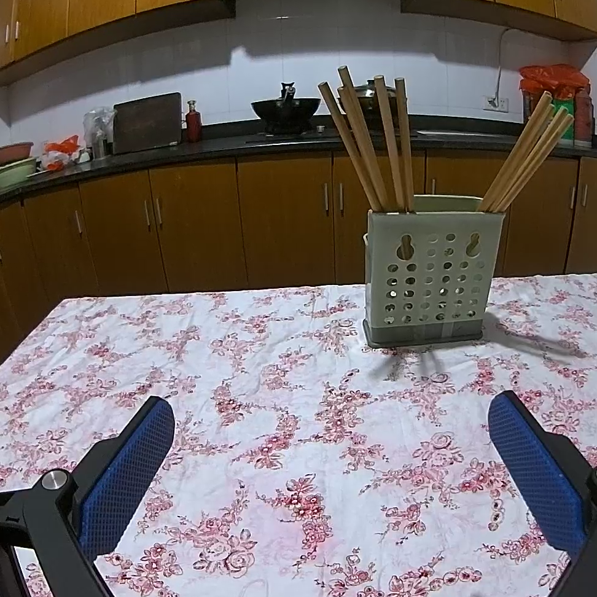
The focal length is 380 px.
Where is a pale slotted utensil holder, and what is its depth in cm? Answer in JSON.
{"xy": [433, 259], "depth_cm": 35.2}
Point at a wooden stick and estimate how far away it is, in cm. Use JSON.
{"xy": [324, 87], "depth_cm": 25.4}
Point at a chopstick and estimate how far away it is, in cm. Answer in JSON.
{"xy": [539, 118], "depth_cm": 27.2}
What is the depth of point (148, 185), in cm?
142.1
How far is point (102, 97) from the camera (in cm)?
170.8
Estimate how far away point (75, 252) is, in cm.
151.1
